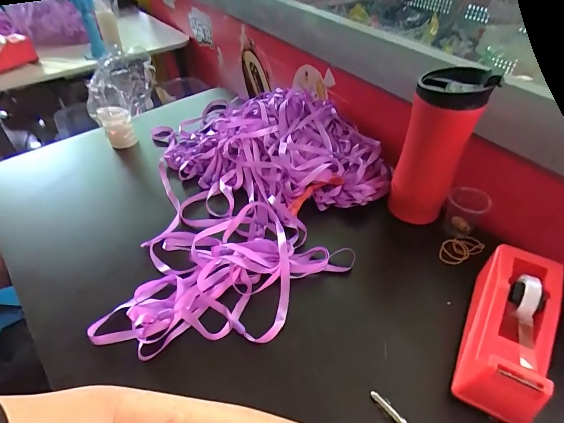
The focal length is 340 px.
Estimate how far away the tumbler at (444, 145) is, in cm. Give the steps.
Edges: (466, 66), (395, 216)
True span ≈ 21.2 cm
Span in pixels = √((466 − 395)² + (216 − 66)²) = 166 px
Distance = focal length × true span / span in pixels = 340 × 21.2 / 166 = 43.4 cm
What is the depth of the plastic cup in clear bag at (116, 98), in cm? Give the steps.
Edges: (145, 50), (111, 146)
True span ≈ 17.1 cm
Span in pixels = √((145 − 111)² + (146 − 50)²) = 102 px
Distance = focal length × true span / span in pixels = 340 × 17.1 / 102 = 57.0 cm
